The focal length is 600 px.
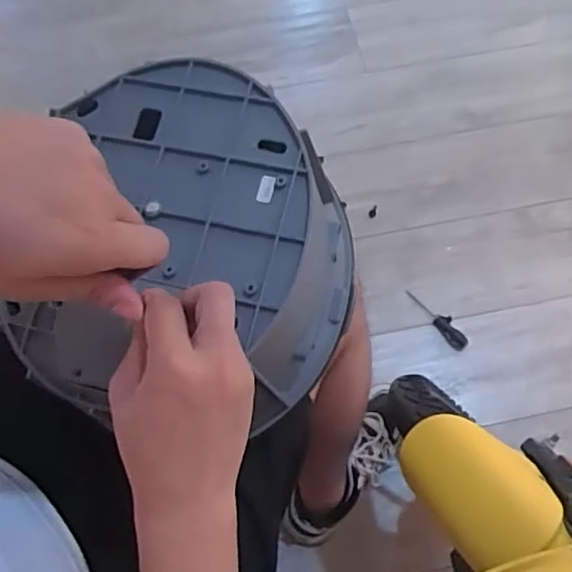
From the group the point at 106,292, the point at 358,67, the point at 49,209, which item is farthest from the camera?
the point at 358,67

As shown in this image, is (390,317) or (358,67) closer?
(390,317)

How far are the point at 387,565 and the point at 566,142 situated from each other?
890 mm

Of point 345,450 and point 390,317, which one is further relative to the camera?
point 390,317

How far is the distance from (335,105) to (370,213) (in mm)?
259

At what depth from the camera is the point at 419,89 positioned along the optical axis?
127.5 cm

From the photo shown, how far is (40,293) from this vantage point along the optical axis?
289 mm

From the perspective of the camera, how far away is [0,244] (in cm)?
26.0

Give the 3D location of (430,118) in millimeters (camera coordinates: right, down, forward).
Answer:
(298, -345, 1233)

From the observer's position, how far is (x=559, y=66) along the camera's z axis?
128.7 cm

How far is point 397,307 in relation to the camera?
110.4 centimetres

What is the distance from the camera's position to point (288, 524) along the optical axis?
0.93 meters

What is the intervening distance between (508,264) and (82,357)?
0.93 meters

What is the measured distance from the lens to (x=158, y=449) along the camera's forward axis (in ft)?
1.07

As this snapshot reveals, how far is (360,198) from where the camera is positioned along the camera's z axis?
1187 millimetres

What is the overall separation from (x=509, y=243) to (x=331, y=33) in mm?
619

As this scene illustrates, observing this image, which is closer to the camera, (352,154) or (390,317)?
(390,317)

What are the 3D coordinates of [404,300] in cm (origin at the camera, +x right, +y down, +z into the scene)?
(22.0, 2.8, 110.7)

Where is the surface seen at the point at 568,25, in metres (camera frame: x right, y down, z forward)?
(0.629, -0.580, 1.332)

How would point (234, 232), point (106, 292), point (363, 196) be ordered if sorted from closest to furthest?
point (106, 292) < point (234, 232) < point (363, 196)

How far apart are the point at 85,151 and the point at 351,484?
28.41 inches

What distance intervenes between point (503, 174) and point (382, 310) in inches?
15.30

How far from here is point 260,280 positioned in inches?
15.68
